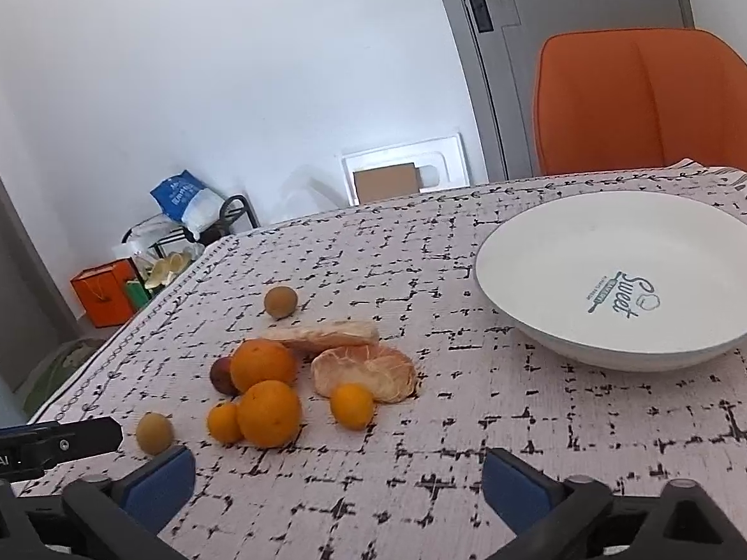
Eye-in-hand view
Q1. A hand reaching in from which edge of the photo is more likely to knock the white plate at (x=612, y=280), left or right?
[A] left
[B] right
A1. [B] right

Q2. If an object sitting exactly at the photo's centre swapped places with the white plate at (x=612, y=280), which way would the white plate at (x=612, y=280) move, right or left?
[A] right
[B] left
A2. [B] left

